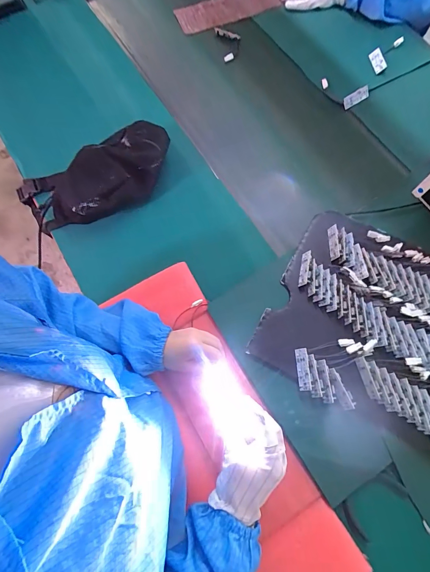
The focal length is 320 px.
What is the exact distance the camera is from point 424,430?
47.9 cm

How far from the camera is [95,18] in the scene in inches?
32.62

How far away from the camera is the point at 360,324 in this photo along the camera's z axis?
52.1 centimetres

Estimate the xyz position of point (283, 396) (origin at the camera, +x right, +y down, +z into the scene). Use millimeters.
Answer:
(109, 175, 497)

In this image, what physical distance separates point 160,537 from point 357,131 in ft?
2.91

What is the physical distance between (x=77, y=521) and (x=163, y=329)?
279 mm

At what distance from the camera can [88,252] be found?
728 mm

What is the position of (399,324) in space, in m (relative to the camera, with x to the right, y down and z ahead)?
(0.307, 0.065, 0.525)

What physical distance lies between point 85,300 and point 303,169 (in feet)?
2.41

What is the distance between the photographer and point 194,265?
0.76 m

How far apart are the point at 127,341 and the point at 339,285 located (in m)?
0.36

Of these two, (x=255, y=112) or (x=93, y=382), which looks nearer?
(x=93, y=382)

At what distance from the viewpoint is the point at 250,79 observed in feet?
2.62

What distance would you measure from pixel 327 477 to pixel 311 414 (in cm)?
9.3

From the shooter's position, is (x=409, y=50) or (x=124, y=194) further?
(x=409, y=50)

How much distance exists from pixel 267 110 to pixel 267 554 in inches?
34.96

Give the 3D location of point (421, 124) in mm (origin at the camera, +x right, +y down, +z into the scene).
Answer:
(484, -380, 739)

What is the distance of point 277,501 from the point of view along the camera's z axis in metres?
0.48

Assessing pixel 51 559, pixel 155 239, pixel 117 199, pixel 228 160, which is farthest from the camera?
pixel 228 160

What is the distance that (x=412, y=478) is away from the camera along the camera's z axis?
481mm

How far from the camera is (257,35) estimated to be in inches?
30.70

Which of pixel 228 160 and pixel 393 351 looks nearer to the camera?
pixel 393 351

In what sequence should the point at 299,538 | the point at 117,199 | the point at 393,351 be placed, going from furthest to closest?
the point at 117,199
the point at 393,351
the point at 299,538
